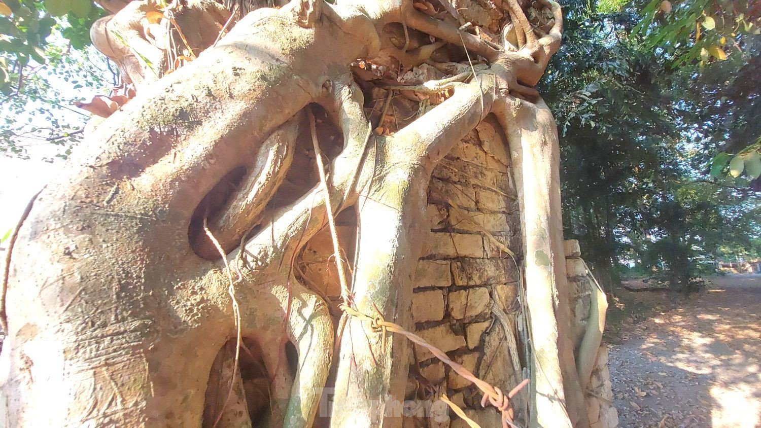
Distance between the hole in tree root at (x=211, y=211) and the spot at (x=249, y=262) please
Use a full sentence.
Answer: Between the hole in tree root at (x=211, y=211) and the spot at (x=249, y=262), the distance is 0.181 m.
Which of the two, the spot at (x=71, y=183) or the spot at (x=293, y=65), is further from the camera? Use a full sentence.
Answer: Of the spot at (x=71, y=183) and the spot at (x=293, y=65), the more distant from the viewpoint is the spot at (x=293, y=65).
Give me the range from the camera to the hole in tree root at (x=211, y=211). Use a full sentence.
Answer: From where the picture was taken, the hole in tree root at (x=211, y=211) is about 1.071 m away.
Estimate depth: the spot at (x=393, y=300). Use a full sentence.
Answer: The image puts the spot at (x=393, y=300) at a depth of 1.063 m.
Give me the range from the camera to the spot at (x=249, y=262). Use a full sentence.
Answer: The camera is separated from the spot at (x=249, y=262) by 0.994 m.
